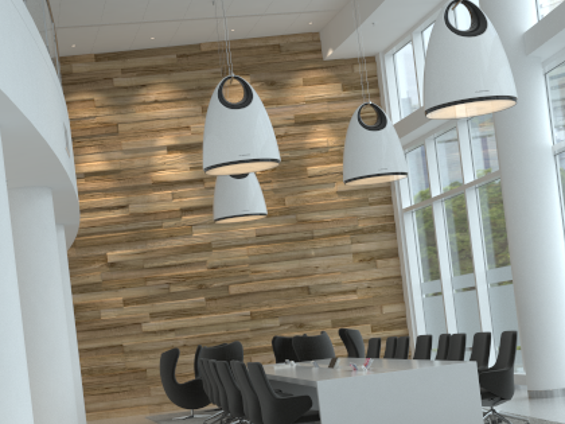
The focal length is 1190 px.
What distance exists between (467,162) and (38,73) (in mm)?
10173

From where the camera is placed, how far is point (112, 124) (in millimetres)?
22112

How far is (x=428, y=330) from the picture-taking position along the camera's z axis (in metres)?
21.9

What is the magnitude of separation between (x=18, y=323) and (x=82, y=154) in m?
13.1

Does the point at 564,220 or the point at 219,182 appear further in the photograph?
the point at 219,182

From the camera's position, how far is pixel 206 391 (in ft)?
58.5

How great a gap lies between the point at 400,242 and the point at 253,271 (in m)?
2.79

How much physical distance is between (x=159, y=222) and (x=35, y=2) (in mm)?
10719

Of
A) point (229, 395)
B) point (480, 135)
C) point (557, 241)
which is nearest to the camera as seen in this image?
point (229, 395)

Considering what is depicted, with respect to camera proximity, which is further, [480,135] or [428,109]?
[480,135]

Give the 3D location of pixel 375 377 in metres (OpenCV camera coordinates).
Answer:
(0.85, 1.51, 10.81)

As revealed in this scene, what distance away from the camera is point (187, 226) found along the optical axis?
22.1 meters

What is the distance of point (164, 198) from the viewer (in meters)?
22.0

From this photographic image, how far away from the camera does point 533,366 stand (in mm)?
15047

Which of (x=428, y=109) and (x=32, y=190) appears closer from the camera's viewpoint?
(x=428, y=109)

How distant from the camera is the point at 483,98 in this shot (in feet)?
36.1

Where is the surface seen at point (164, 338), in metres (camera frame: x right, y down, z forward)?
(-2.17, 2.33, 21.79)

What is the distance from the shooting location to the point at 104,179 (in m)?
22.0

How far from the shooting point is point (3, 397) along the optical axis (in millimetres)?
8925

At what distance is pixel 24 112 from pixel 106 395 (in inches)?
515

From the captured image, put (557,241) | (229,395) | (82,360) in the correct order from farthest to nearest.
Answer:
(82,360)
(557,241)
(229,395)

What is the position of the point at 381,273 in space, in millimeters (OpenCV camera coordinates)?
(1847, 1166, 22378)

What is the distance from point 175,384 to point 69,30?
638cm
